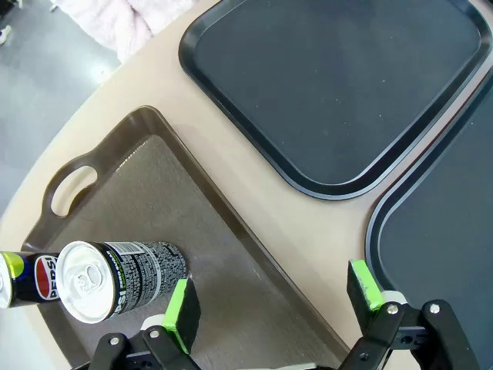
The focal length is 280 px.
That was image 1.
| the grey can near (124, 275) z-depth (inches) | 5.9 |
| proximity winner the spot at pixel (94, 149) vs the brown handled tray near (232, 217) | brown handled tray near (232, 217) |
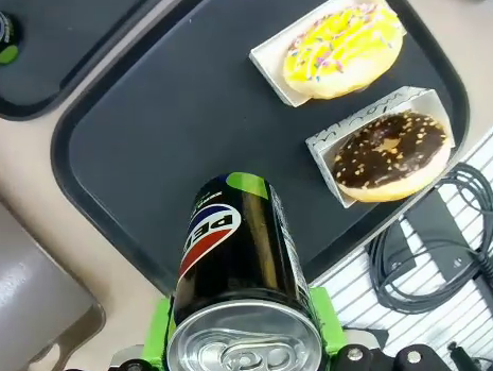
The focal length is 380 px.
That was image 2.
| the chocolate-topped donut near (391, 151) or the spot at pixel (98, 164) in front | chocolate-topped donut near (391, 151) |
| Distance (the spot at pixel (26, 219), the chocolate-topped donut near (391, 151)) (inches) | 13.3 |
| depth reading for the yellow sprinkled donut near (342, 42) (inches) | 8.9 |
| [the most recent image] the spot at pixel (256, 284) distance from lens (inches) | 4.5 |
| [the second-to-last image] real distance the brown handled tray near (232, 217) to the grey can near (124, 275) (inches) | 4.6 |
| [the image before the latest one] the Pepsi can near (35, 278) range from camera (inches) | 7.3 |
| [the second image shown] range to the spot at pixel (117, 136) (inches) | 12.7 |
